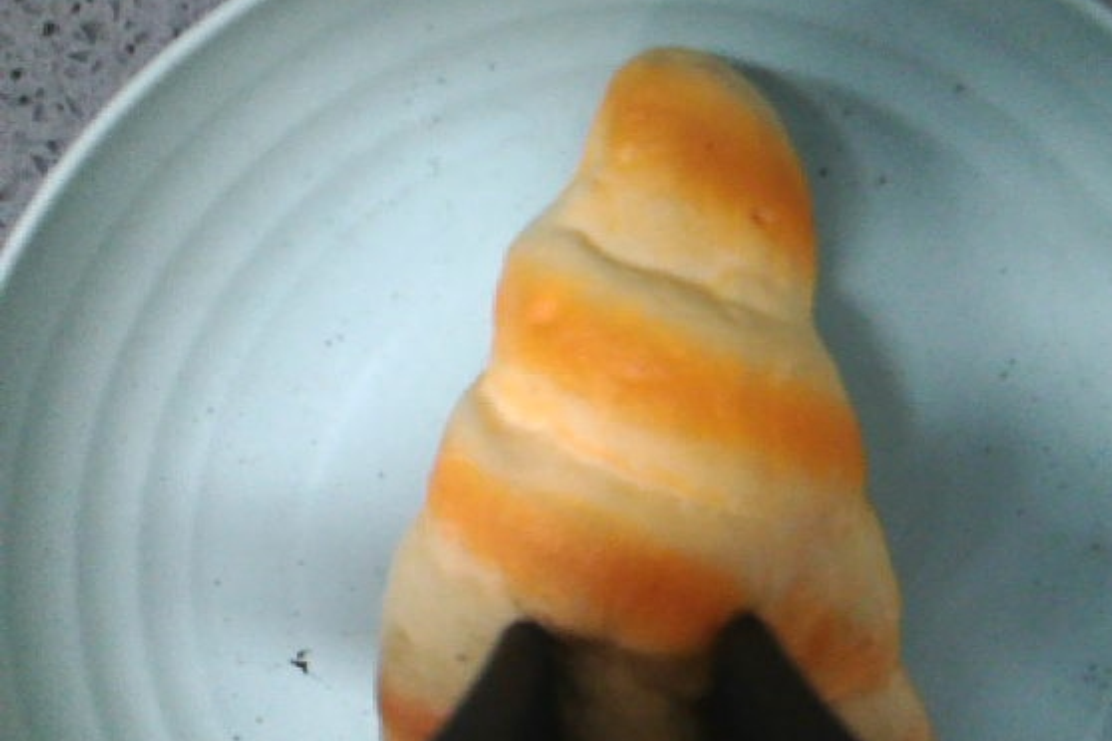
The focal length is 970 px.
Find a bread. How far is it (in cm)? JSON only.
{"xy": [648, 469], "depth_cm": 11.4}
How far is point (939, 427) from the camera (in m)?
0.156
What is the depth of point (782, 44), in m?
0.141
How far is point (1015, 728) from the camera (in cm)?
15.8
